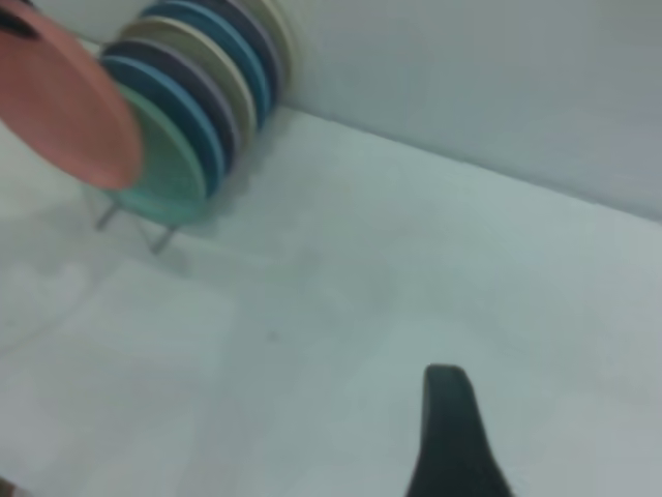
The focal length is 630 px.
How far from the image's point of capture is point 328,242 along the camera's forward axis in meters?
0.756

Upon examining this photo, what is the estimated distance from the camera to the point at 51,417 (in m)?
0.645

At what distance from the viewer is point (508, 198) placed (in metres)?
0.783

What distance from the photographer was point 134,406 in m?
0.649

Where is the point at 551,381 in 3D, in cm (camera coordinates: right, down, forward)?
(23.2, 13.1, 64.9)

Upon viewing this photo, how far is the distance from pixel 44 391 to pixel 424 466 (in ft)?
2.157

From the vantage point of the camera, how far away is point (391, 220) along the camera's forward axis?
771 millimetres

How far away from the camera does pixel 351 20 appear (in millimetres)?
692

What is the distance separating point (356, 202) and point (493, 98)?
0.203 meters

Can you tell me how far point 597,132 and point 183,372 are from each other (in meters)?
0.506

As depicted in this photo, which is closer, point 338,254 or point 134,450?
point 134,450

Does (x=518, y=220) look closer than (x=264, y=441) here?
No

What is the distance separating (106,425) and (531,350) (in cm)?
44.5

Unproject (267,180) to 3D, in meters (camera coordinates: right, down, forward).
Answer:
(-0.075, -0.095, 0.814)

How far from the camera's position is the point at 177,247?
758 mm

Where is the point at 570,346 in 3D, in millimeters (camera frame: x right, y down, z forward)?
(259, 98, 670)

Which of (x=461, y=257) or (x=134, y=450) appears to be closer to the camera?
(x=134, y=450)

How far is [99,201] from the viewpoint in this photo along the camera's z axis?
2.628 feet

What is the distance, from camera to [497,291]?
2.329 feet

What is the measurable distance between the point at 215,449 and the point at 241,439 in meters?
0.027

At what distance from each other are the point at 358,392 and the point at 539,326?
0.211 meters
